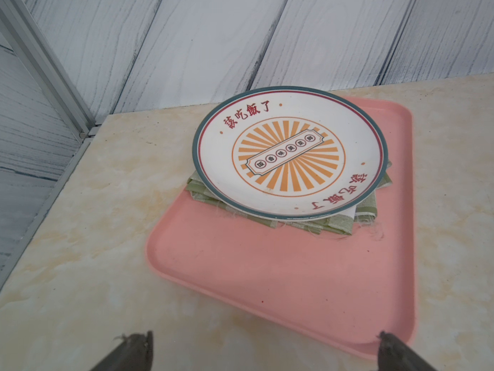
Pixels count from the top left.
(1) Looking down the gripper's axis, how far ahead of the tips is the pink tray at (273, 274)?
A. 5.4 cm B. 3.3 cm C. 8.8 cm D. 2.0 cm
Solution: C. 8.8 cm
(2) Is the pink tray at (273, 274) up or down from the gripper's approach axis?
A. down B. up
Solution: A. down
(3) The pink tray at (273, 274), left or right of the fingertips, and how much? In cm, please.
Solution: right 1.7 cm
